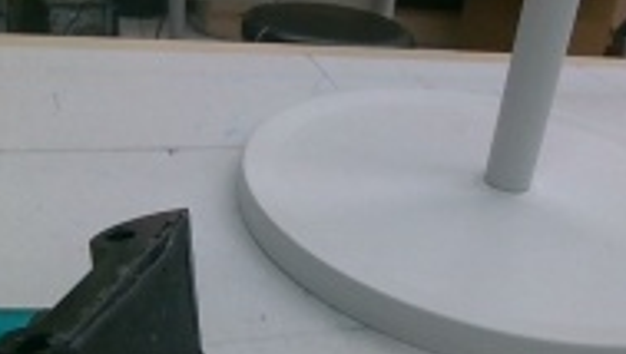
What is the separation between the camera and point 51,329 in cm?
6.8

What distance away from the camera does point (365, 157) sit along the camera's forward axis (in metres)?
0.298

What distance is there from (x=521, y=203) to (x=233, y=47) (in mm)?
239

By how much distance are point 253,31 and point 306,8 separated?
0.518 feet

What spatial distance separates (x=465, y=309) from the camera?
20.5cm

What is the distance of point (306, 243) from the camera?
0.759ft

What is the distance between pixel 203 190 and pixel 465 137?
0.407 ft

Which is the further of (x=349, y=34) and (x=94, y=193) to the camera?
(x=349, y=34)

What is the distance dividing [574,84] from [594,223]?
22.2 cm

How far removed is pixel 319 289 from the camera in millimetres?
225

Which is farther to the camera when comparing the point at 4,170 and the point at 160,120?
the point at 160,120

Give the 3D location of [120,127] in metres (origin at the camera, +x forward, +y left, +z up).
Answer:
(0.327, 0.083, 0.021)

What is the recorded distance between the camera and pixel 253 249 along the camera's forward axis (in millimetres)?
246

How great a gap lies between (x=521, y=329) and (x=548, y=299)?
2.1cm

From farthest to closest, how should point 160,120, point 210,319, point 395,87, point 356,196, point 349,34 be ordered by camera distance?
point 349,34 → point 395,87 → point 160,120 → point 356,196 → point 210,319

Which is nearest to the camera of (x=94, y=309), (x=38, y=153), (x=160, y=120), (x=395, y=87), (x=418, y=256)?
(x=94, y=309)

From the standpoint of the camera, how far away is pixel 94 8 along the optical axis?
167.7 centimetres

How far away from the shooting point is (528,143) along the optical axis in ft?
0.897

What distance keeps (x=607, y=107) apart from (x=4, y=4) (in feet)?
4.484

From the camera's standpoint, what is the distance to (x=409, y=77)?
0.433 meters

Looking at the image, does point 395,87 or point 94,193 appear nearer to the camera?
point 94,193

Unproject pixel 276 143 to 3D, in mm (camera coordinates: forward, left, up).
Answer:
(300, 14, 13)

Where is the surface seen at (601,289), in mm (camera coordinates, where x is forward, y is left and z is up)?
(223, -93, -36)
